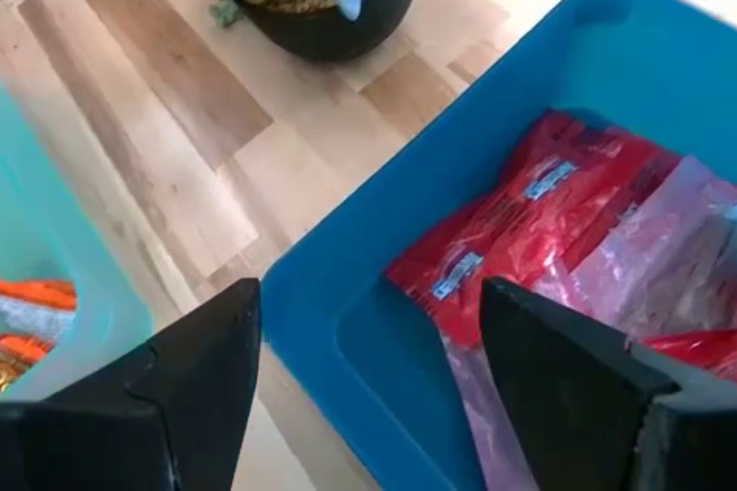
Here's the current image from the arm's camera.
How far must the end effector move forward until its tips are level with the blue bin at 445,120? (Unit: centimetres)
About 8.6 centimeters, forward only.
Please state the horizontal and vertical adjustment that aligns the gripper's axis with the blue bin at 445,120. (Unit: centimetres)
Shift 3.0 centimeters to the right and 2.3 centimeters up.
